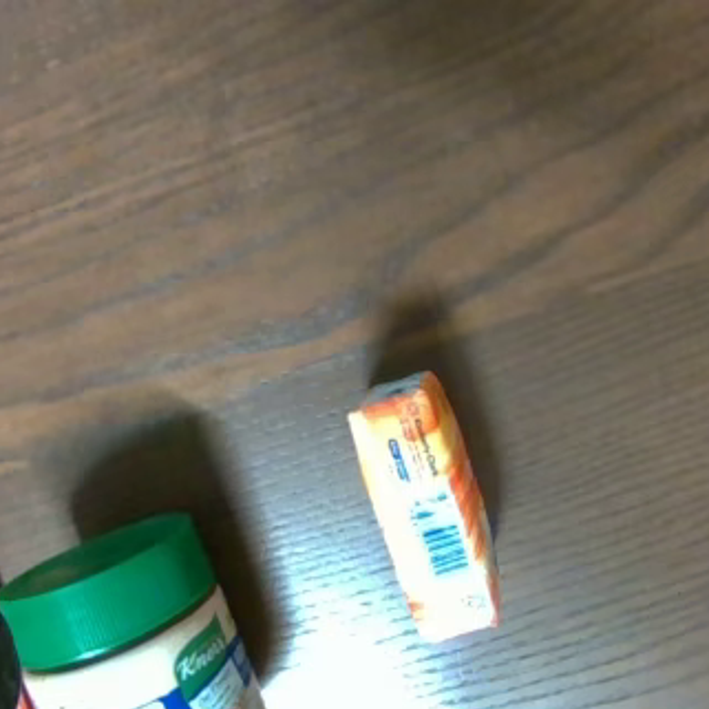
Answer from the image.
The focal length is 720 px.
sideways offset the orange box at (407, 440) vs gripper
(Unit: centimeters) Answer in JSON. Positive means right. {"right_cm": 1.3}
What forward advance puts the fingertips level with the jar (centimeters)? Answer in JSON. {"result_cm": 8.4}
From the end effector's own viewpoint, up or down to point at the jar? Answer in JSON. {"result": "down"}
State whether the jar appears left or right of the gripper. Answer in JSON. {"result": "left"}
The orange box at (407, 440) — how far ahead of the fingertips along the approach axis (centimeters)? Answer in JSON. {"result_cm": 11.0}
